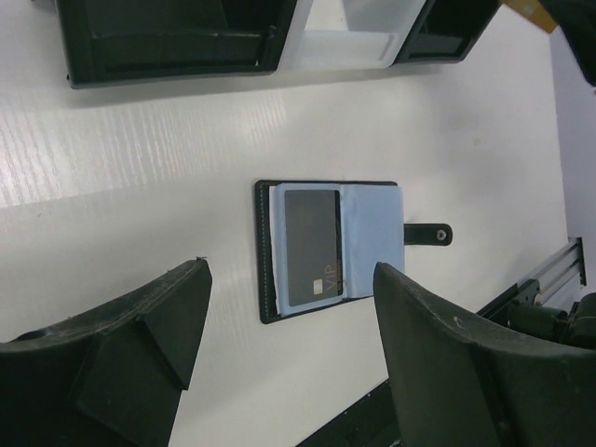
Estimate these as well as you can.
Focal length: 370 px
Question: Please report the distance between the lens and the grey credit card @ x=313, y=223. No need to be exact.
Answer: 28 centimeters.

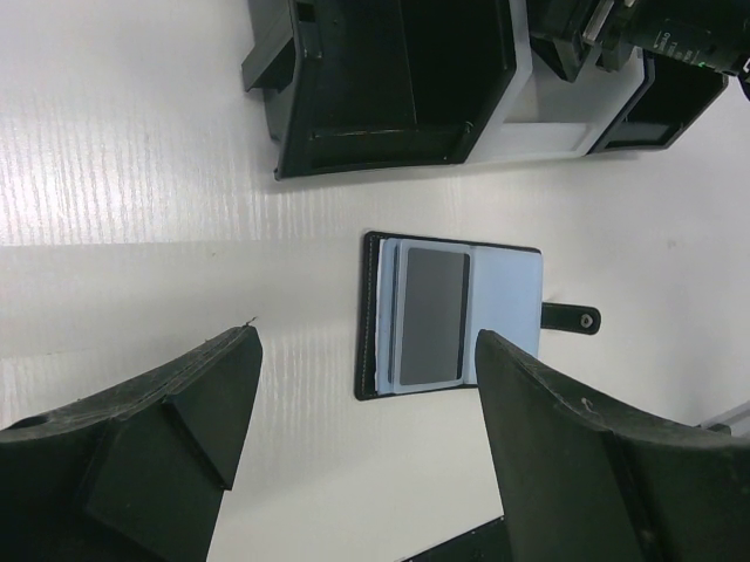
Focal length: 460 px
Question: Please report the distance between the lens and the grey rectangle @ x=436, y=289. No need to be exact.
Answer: 30 centimeters.

